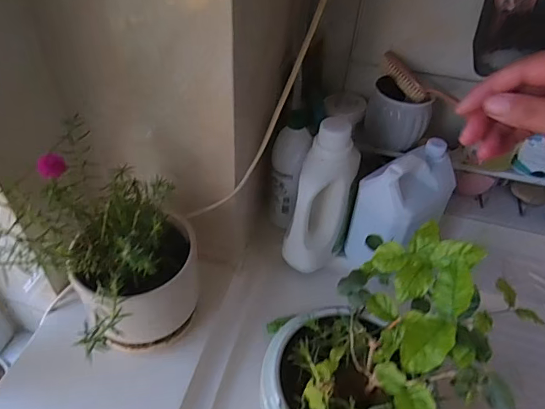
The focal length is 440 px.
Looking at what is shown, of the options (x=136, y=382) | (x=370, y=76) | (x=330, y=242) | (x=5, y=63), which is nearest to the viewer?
(x=5, y=63)

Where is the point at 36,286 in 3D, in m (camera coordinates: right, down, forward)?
(-0.468, 0.162, 0.849)

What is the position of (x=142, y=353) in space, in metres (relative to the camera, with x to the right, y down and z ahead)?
(-0.185, 0.211, 0.617)

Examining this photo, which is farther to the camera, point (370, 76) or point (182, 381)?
point (370, 76)

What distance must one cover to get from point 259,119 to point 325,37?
218 mm

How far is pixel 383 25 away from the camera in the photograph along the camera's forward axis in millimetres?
757

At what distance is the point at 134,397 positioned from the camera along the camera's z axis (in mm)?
604

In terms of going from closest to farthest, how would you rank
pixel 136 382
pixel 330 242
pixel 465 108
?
1. pixel 465 108
2. pixel 136 382
3. pixel 330 242

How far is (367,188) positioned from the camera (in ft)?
2.206

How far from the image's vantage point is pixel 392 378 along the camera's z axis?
0.334m

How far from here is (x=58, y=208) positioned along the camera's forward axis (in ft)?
1.675

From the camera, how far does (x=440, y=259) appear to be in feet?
1.094

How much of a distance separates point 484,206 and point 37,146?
2.483 ft

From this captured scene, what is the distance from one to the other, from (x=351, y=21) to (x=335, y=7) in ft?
0.125

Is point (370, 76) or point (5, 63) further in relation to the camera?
point (370, 76)

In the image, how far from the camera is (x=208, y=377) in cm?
62.3

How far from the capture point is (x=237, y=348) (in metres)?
0.663

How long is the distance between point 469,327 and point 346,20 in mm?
565

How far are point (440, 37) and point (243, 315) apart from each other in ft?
1.780

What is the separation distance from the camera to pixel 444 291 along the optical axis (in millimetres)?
321

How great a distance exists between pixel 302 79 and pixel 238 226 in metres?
0.275

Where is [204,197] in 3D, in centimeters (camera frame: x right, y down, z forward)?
(-9.9, -1.0, 63.6)

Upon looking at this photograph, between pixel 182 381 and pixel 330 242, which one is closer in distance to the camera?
pixel 182 381
